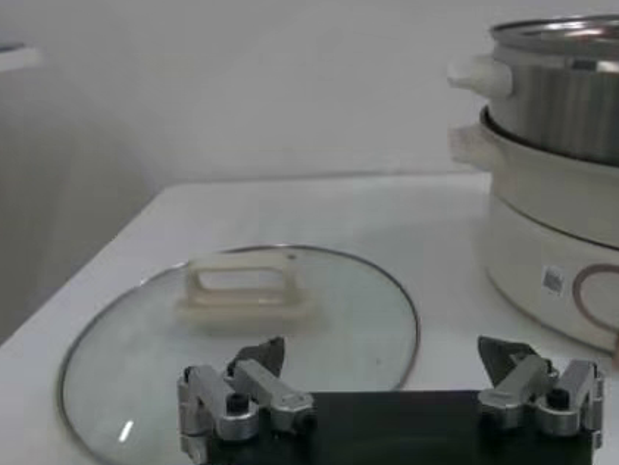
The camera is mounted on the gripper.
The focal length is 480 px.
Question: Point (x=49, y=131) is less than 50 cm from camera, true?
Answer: no

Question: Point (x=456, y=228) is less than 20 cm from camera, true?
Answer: no

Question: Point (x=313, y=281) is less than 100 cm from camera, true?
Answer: yes

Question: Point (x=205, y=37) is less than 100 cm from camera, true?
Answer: yes

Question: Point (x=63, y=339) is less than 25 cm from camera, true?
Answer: no

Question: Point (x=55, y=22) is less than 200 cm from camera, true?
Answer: yes

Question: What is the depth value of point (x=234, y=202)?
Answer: 68.0 cm

